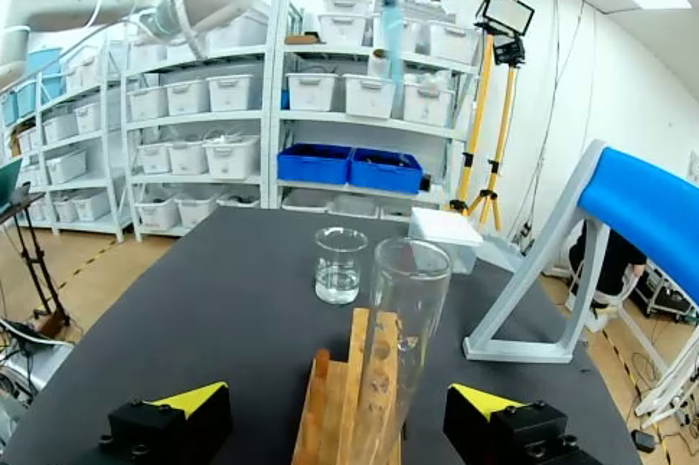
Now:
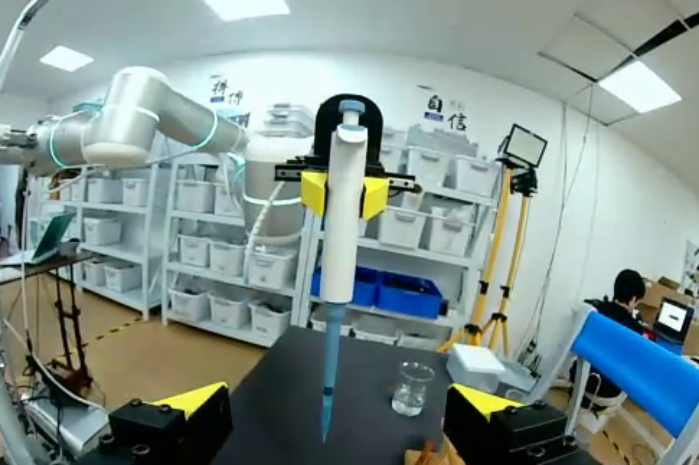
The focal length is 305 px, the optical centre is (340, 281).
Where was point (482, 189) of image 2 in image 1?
[460, 55]
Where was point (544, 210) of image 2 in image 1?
[534, 85]
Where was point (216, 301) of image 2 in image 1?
[184, 204]
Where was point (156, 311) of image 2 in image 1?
[129, 230]
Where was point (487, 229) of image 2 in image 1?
[470, 99]
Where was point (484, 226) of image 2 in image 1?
[466, 96]
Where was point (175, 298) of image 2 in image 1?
[143, 211]
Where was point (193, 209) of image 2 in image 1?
[148, 117]
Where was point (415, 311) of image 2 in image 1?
[393, 186]
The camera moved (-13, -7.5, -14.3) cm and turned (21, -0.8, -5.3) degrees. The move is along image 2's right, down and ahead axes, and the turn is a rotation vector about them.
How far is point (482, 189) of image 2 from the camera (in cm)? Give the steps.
Match in image 1: (460, 55)
Lens distortion: too large to triangulate
Depth by eye ≈ 174.7 cm
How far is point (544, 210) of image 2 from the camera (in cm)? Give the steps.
Match in image 1: (534, 85)
Lens distortion: too large to triangulate
Depth by eye ≈ 215.4 cm
